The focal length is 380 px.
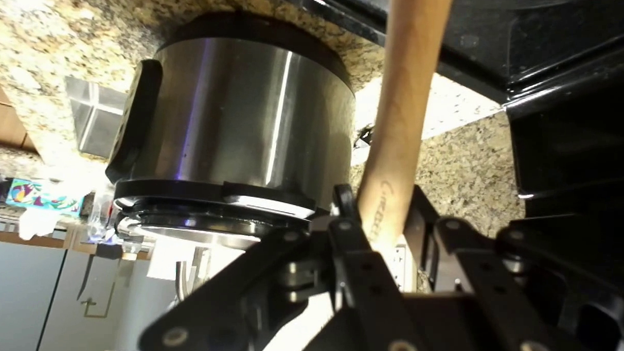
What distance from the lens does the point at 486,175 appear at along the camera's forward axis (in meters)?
0.476

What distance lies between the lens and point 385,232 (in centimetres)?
15.4

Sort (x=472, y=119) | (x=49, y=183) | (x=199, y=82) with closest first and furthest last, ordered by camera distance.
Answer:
(x=199, y=82), (x=472, y=119), (x=49, y=183)

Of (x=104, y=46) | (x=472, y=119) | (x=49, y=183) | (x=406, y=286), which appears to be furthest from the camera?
(x=49, y=183)

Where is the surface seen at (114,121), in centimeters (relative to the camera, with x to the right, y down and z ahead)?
(-55.3, -15.2, 105.7)

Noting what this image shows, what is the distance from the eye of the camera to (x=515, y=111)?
13.29 inches

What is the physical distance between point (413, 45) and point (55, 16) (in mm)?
430

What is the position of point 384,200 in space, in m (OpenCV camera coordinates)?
(0.029, 0.010, 0.151)

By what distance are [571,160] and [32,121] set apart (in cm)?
89.1

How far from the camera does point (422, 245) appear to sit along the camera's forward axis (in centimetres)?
14.1

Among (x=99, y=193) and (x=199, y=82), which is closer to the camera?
(x=199, y=82)

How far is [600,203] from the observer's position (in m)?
0.275

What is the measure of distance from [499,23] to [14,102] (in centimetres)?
76.9

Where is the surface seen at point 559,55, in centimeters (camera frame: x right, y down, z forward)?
(18.7, -9.1, 28.5)

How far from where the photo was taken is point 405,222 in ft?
0.540

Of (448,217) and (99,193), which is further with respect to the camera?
(99,193)

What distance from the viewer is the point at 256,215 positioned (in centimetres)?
31.0

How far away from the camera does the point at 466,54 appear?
11.77 inches

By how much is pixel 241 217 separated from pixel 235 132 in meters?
0.071

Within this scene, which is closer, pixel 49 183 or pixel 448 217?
pixel 448 217

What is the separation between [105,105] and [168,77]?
31.30 inches

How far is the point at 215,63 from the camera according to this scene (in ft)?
1.084

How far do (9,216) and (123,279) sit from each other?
139.24 inches
